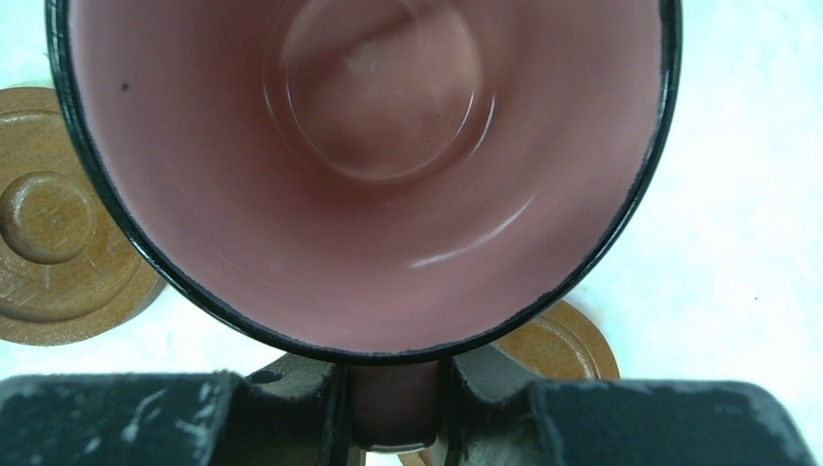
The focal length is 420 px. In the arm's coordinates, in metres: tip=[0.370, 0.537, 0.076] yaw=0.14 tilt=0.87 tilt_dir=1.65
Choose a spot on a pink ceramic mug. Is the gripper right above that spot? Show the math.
Pink ceramic mug: at (370, 162)
Spot straight below the gripper: (400, 293)
Gap right in the image ≈ -0.011 m
Gap up in the image ≈ 0.044 m
Image right, in the arm's axes = (cos(yaw), sin(yaw)) = (cos(0.14), sin(0.14)) = (0.990, 0.140)
Image up, in the arm's axes = (-sin(yaw), cos(yaw)) = (-0.140, 0.990)
Move = gap right * image right + gap up * image up = -0.011 * (0.990, 0.140) + 0.044 * (-0.140, 0.990) = (-0.017, 0.042) m
New position = tip + move = (0.370, 0.537) + (-0.017, 0.042) = (0.353, 0.579) m
Length of the move = sqrt((-0.017)^2 + 0.042^2) = 0.045 m
Lined up (within 0.02 m)? 0.045 >= 0.02, so no
